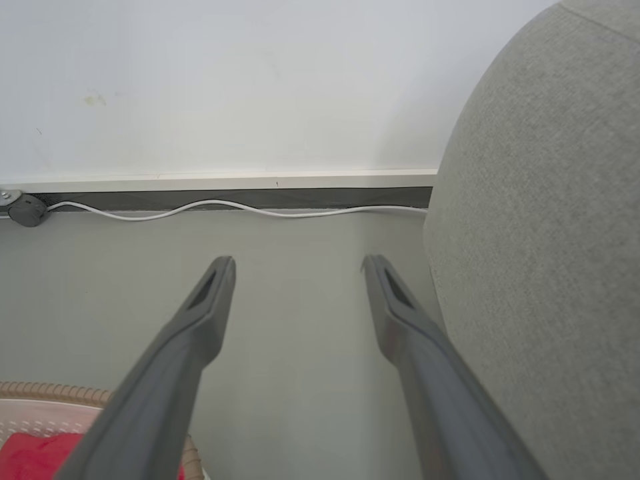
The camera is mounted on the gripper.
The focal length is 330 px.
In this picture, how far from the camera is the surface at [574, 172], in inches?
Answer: 5.6 inches.
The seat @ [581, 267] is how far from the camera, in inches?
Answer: 5.2 inches.
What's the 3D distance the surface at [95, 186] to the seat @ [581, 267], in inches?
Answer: 23.1 inches.
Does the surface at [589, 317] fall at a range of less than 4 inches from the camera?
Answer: No.
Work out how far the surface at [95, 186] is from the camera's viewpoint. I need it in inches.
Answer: 19.2 inches.
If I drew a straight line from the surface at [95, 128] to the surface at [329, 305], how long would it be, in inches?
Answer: 15.7 inches.
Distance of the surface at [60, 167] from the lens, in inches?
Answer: 18.7 inches.
